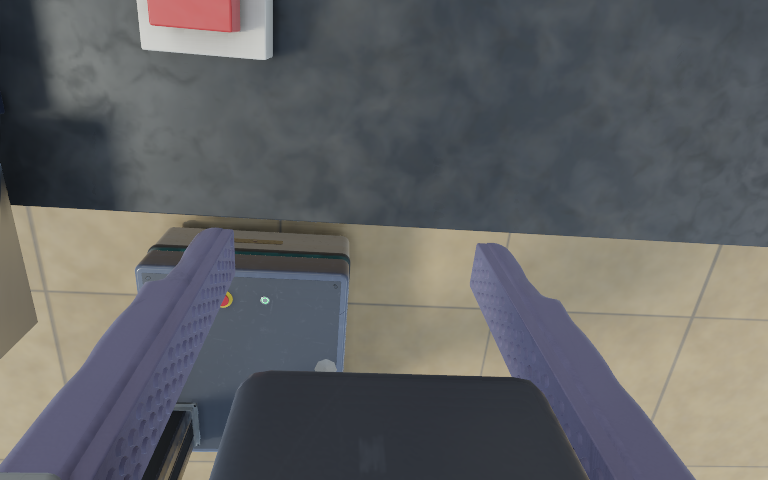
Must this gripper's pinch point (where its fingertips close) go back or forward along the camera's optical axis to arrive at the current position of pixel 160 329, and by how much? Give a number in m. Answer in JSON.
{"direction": "back", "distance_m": 0.061}

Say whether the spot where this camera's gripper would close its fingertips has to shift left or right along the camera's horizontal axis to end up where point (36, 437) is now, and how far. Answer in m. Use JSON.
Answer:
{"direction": "left", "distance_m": 0.045}

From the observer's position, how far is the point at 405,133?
53.0cm

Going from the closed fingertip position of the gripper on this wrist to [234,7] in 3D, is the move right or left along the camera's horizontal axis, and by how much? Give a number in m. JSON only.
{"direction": "left", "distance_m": 0.115}

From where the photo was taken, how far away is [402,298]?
1471 millimetres

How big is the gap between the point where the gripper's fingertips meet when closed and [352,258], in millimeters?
1242

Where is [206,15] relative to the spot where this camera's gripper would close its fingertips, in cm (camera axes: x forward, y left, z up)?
(23.0, 13.4, 18.8)

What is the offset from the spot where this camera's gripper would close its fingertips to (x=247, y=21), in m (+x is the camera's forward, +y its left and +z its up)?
(0.267, 0.111, 0.200)

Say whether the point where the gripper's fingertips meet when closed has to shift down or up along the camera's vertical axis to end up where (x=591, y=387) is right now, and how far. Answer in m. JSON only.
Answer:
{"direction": "down", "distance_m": 0.024}

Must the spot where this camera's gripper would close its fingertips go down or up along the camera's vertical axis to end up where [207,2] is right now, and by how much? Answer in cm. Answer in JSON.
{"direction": "up", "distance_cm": 19.7}

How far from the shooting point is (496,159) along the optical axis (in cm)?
54.8

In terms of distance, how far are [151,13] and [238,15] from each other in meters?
0.069

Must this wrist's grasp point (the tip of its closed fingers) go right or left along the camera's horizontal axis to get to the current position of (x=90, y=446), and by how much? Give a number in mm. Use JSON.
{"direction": "left", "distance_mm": 37}

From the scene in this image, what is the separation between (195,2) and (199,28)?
0.063 feet

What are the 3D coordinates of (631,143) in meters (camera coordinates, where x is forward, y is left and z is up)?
(0.551, -0.278, 0.108)

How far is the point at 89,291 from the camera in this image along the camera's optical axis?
139.4 centimetres

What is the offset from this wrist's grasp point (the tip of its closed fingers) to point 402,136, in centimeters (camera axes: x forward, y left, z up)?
(36.3, -2.9, 11.8)

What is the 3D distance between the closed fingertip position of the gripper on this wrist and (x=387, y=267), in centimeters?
125.9

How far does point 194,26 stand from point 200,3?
0.061 feet

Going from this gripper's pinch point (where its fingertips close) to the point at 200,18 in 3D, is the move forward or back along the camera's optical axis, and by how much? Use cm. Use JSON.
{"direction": "forward", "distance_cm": 23.1}
